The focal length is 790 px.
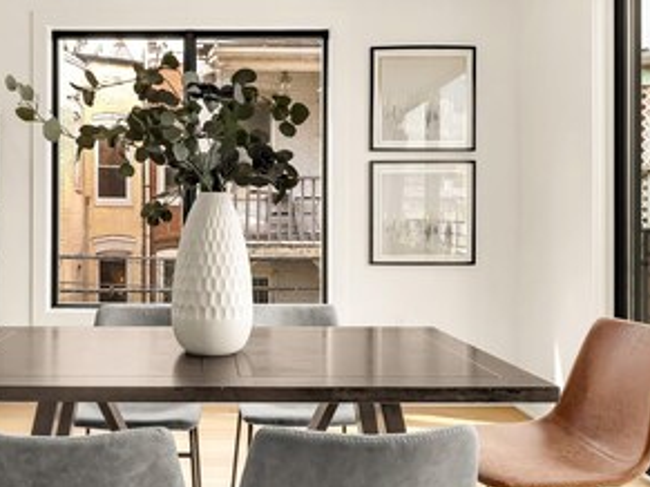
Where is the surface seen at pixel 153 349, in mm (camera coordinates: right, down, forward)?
(-487, 299, 2173)

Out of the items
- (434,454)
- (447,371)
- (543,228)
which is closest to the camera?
(434,454)

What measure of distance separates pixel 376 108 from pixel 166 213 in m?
2.85

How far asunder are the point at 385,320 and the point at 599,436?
8.18 feet

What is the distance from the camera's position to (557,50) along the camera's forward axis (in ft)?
14.1

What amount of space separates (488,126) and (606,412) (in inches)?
108

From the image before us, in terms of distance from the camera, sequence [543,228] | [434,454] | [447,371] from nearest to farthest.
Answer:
[434,454]
[447,371]
[543,228]

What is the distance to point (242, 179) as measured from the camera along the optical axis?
2.11m

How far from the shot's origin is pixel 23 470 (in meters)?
1.25

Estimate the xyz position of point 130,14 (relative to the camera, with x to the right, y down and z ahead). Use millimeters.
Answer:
(-1154, -1362, 4515)

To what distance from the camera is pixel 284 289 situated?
16.1 feet

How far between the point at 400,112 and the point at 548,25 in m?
0.91

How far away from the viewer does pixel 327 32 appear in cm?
470

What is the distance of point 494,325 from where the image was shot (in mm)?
4894

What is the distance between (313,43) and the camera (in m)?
4.81

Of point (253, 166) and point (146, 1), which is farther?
point (146, 1)

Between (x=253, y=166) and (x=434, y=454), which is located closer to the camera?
(x=434, y=454)

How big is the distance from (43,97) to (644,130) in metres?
3.19

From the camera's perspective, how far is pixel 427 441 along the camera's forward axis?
139cm

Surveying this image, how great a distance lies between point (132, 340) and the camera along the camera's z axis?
7.65ft

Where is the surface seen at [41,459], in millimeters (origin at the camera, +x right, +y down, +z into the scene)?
(-468, 357, 1250)

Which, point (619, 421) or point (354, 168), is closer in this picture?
point (619, 421)

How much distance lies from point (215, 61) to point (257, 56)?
27 centimetres
